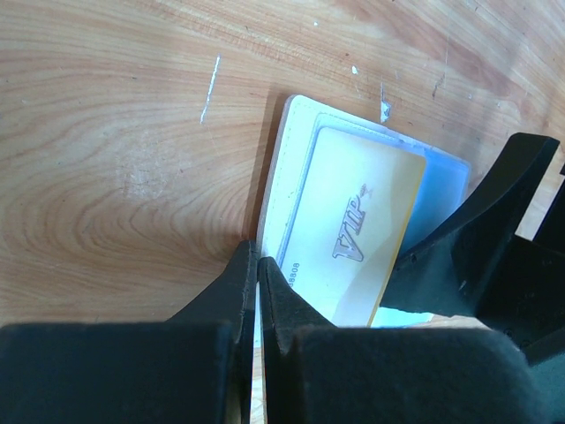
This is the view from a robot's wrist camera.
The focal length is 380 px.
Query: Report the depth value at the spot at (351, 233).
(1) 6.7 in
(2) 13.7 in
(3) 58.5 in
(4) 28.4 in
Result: 1
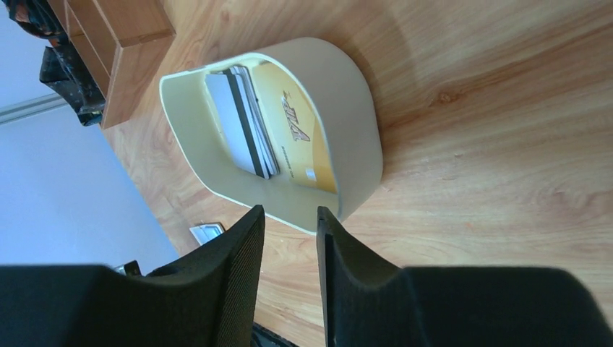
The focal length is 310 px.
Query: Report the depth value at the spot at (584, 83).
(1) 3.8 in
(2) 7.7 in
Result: 1
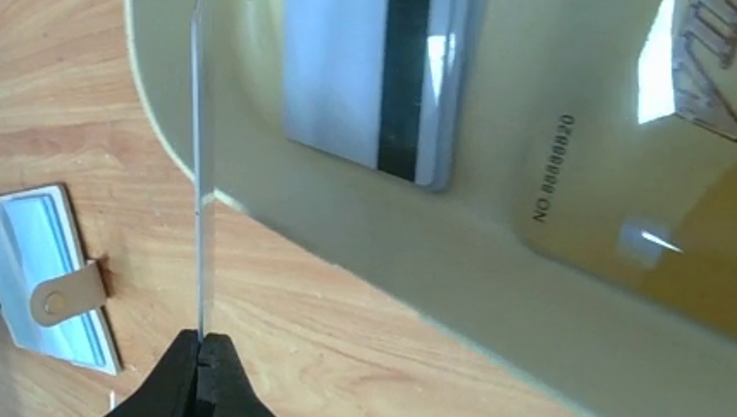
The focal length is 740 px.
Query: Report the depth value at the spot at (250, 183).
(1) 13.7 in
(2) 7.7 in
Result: 2
